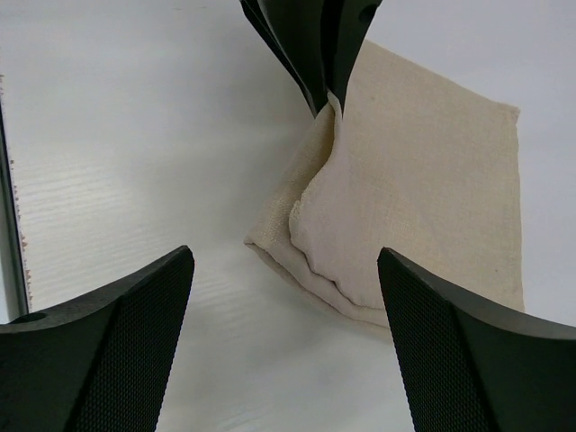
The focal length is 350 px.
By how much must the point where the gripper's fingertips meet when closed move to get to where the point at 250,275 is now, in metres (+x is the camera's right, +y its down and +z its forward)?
(-0.022, 0.020, 0.074)

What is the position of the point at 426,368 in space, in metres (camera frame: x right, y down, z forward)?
(0.039, 0.043, 0.099)

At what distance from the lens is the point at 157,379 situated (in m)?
0.112

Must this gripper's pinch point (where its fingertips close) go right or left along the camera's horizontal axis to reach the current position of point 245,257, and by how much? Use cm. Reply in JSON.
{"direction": "left", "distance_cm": 2.5}

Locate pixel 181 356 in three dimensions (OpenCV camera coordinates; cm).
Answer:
(-6.1, 8.0, 19.8)

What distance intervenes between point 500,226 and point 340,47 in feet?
0.732

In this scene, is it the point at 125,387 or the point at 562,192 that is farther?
the point at 562,192

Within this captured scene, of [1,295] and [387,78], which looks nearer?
[1,295]

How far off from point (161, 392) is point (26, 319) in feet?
0.183

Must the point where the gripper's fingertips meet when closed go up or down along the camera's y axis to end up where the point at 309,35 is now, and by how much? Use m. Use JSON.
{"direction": "up", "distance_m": 0.089}

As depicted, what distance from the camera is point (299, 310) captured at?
0.734 feet

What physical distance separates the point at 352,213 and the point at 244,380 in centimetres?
12.9

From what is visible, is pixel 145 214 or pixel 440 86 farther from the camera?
pixel 440 86

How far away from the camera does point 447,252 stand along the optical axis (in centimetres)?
26.6

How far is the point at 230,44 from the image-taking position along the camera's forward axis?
0.905 ft

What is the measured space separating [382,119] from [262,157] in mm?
111

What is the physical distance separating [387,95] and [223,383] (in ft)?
0.833

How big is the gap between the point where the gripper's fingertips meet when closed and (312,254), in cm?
2.4

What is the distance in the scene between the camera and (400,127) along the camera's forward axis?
293 mm

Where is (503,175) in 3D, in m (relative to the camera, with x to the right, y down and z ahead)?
(0.189, -0.035, 0.309)

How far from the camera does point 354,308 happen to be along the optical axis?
21.9 centimetres

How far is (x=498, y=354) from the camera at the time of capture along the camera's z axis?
65mm

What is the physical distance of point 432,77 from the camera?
325 millimetres

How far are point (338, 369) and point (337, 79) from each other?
169 mm

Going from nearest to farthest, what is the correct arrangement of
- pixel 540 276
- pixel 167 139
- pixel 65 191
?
1. pixel 65 191
2. pixel 167 139
3. pixel 540 276

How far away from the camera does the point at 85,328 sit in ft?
0.239

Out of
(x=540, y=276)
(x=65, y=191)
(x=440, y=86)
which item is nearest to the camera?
(x=65, y=191)
